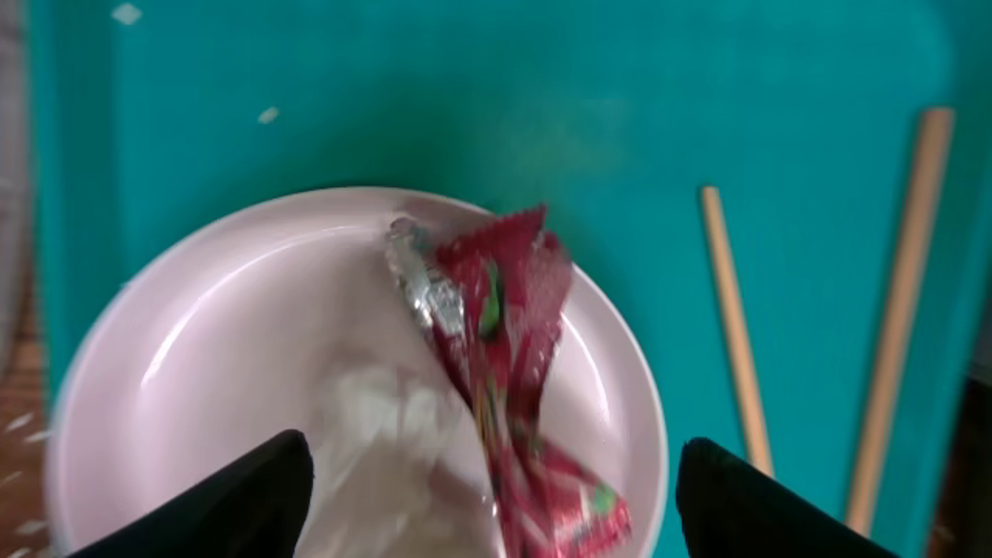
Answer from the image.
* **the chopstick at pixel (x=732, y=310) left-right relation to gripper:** Right.
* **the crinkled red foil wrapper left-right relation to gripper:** Right.
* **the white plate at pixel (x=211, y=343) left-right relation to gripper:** Left.
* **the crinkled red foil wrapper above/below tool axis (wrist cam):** Down: 6 centimetres.
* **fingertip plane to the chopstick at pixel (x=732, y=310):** 9 centimetres.
